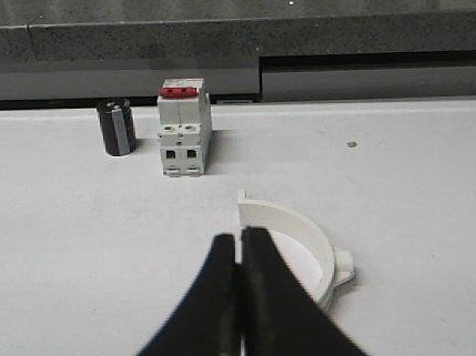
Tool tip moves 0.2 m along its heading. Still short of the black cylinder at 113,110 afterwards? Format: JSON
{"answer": true}
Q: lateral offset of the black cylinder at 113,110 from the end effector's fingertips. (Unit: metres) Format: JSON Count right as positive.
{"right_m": -0.114}
